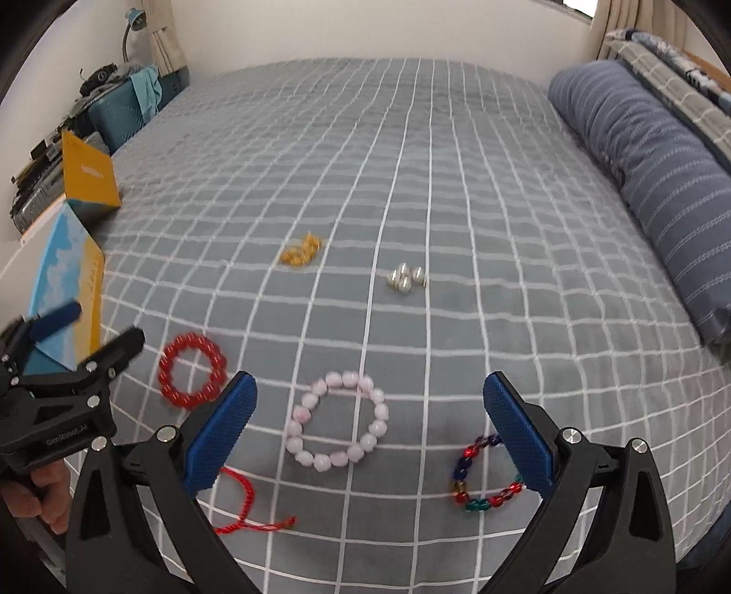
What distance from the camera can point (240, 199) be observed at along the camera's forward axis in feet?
1.10

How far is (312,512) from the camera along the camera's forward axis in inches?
5.79

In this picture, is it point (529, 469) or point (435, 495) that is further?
point (435, 495)

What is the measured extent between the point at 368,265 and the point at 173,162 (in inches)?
21.34

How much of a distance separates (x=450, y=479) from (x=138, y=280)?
38.1cm

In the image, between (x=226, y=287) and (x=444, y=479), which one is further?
(x=226, y=287)

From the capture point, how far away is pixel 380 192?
34.0 cm

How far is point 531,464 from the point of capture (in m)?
0.07

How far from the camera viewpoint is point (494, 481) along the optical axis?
160 mm

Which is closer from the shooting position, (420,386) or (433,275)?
(420,386)

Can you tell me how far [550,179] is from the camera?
0.39m

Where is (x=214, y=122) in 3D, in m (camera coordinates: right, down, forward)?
(-0.436, -0.480, 0.566)

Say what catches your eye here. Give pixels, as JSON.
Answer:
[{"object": "red cord bracelet", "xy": [241, 503]}, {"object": "multicoloured bracelet", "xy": [484, 475]}, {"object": "pink bead bracelet", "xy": [337, 418]}]

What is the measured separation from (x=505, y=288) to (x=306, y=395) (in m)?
0.20

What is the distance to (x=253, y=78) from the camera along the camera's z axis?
701 millimetres

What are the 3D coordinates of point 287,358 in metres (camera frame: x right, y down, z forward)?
(-0.068, 0.047, 0.209)

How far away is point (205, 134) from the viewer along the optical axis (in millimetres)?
522

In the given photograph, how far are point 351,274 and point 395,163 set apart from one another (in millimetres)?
233
